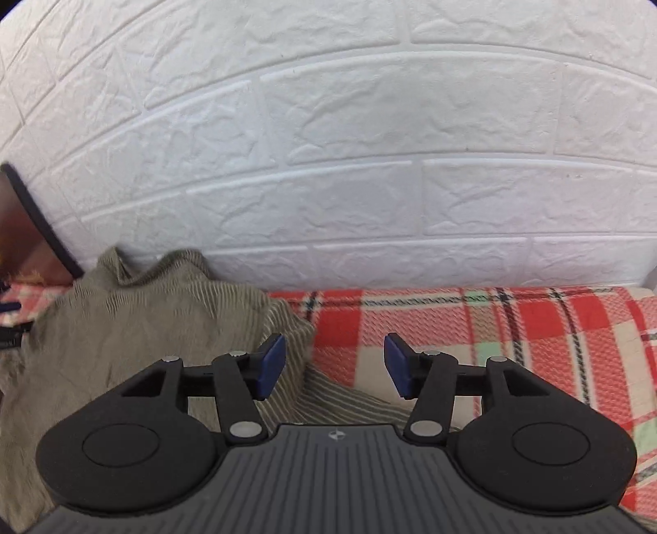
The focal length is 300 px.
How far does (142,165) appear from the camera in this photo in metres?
0.208

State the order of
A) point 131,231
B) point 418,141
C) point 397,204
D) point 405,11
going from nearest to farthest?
1. point 405,11
2. point 418,141
3. point 397,204
4. point 131,231

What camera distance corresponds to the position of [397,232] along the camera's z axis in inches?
9.02

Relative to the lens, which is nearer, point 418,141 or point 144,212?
point 418,141

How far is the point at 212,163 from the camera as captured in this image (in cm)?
20.3

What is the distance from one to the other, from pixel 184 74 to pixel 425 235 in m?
0.206

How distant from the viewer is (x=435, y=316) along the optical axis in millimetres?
198

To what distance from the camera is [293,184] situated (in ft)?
0.686

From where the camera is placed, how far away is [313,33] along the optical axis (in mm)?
132

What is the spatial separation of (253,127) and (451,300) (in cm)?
17.6

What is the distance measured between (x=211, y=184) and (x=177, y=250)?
0.093m

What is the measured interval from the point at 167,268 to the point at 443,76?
11.08 inches

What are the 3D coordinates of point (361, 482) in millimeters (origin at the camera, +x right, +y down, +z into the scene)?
(4, 37, 44)

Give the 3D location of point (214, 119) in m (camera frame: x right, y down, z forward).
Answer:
(-0.080, -0.099, 0.177)

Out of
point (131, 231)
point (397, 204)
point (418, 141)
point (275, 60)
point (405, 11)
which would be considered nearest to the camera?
point (405, 11)

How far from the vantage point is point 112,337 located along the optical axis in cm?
24.4

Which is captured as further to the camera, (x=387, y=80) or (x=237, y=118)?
(x=237, y=118)

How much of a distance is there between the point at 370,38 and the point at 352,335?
0.595 ft

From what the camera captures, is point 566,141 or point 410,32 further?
point 566,141

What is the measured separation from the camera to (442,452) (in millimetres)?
50

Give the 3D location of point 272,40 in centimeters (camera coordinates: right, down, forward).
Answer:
(-3.5, -12.8, 13.6)

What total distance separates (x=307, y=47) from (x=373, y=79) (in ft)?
0.137

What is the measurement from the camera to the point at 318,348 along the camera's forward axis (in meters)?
0.202
